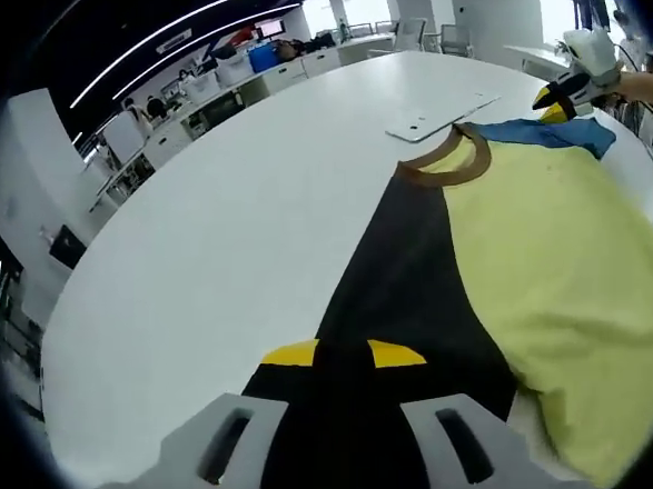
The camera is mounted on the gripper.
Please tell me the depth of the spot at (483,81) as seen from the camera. 376 mm
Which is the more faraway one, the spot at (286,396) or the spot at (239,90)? the spot at (239,90)
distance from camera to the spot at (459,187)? 190 mm
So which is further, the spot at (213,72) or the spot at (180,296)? the spot at (213,72)
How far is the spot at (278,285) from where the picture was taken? 190 mm
